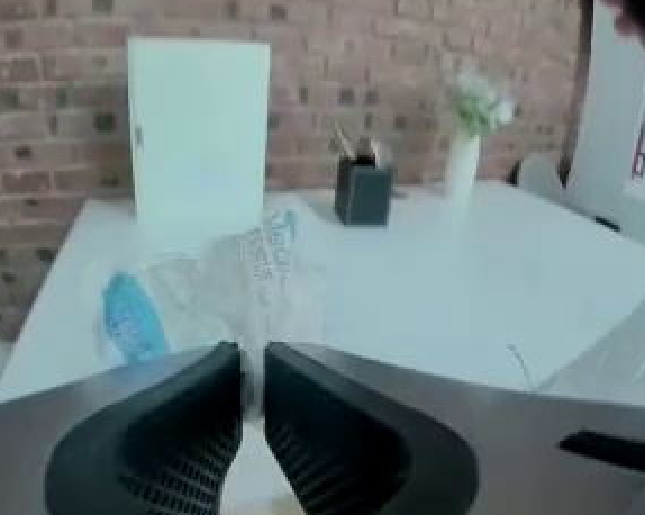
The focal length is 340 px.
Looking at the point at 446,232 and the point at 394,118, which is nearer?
the point at 446,232

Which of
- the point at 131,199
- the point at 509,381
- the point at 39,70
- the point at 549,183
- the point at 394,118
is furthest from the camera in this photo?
the point at 549,183

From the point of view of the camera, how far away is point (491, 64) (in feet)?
3.041

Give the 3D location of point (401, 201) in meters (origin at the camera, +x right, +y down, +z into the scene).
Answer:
(0.191, -0.131, 0.825)

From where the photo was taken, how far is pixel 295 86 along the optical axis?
2.255 feet

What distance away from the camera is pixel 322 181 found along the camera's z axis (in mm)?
840

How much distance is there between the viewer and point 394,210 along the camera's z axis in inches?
30.31

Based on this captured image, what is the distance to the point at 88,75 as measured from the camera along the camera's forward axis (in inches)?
18.79

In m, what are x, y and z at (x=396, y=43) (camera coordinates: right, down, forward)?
(0.206, -0.515, 0.749)

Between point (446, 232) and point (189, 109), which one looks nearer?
point (189, 109)

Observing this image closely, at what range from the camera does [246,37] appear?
1.913 ft

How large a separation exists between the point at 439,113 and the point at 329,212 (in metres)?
0.488

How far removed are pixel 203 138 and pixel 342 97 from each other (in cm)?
38.1

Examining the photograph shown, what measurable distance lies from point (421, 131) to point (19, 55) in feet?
3.227

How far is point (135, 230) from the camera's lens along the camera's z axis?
0.531m

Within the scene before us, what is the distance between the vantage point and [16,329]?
65.5cm

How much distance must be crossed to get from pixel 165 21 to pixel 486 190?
97.5 centimetres

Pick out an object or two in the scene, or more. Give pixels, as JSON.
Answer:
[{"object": "crumpled clear blue-printed plastic wrapper", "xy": [207, 286]}]
